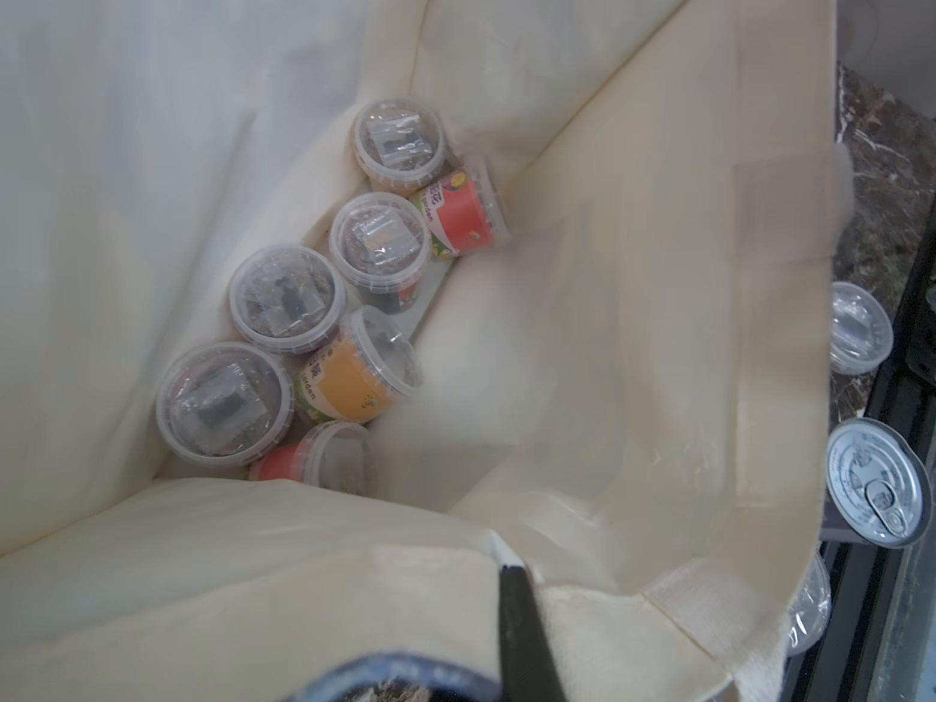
How wide is the orange label at pixel 340,391, so I know how far to open the claw in cm? Roughly is fine.
=> About 5 cm, judging by the image.
Give me the range from the camera to the can at pixel 876,475. (Unit: cm) Roughly is fine.
=> That's 26 cm.
